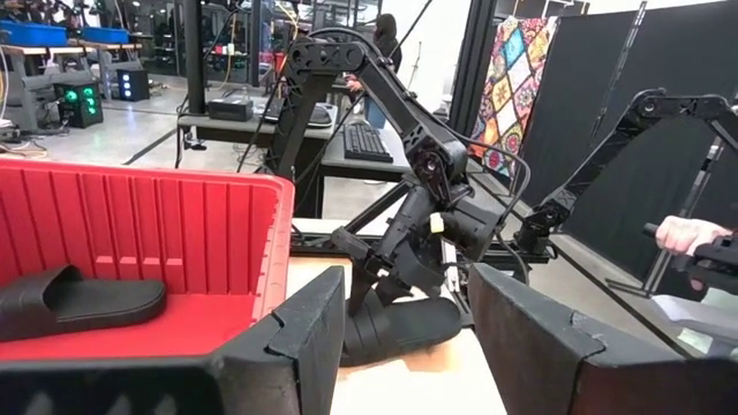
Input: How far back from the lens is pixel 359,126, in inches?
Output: 59.6
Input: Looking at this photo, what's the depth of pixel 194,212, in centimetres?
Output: 52.3
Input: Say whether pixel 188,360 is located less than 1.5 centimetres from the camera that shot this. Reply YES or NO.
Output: NO
